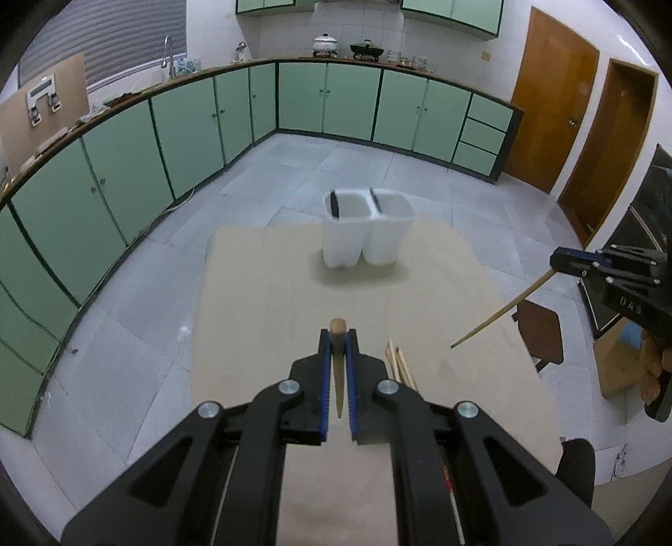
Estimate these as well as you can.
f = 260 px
<question>What's farther from the viewpoint: the white twin-cup holder seen at (366, 229) or point (448, 150)? Reply in plain English.</question>
<answer>For the white twin-cup holder seen at (366, 229) versus point (448, 150), the deeper object is point (448, 150).</answer>
<question>How much extra depth does the loose chopsticks seen at (401, 365) have over point (342, 422)? Reply in plain English.</question>
<answer>Seen from the camera, the loose chopsticks seen at (401, 365) lies further off than point (342, 422) by about 59 millimeters.</answer>
<question>Camera distance of point (130, 234)? Reply in plain English.</question>
<answer>The camera is separated from point (130, 234) by 1072 millimeters.</answer>
